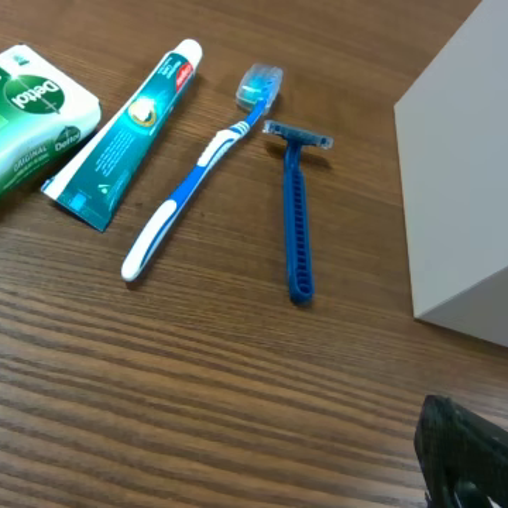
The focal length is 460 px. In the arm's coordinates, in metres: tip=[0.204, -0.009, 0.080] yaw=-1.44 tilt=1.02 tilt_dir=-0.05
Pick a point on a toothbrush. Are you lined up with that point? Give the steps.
Toothbrush: at (260, 85)
Where the gripper would land if lowered vertically: (126, 467)
Gap right in the picture ≈ 0.065 m
Gap up in the picture ≈ 0.228 m
Picture right, in the arm's axes = (cos(yaw), sin(yaw)) = (cos(-1.44), sin(-1.44)) = (0.130, -0.991)
Picture up, in the arm's axes = (-sin(yaw), cos(yaw)) = (0.991, 0.130)
Move = gap right · picture right + gap up · picture up = 0.065 · (0.130, -0.991) + 0.228 · (0.991, 0.130) = (0.234, -0.035) m
New position = tip + move = (0.204, -0.009) + (0.234, -0.035) = (0.438, -0.044) m
Length of the move = √(0.234² + (-0.035)²) = 0.237 m
Lined up (within 0.02 m)? 0.237 ≥ 0.02, so no
